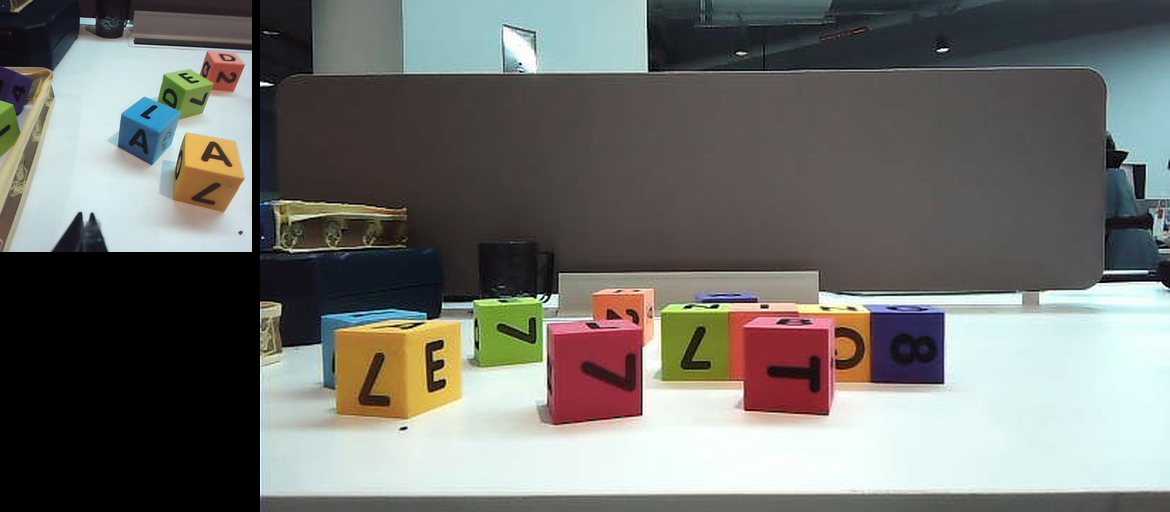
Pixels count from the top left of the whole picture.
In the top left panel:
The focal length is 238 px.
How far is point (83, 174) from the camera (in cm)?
26.1
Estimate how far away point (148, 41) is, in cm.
61.2
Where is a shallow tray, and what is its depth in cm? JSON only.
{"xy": [15, 173], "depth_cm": 20.2}
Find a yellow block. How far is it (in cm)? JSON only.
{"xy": [206, 170], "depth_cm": 20.8}
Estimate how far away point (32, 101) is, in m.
0.363
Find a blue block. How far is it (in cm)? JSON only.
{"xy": [148, 130], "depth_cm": 25.4}
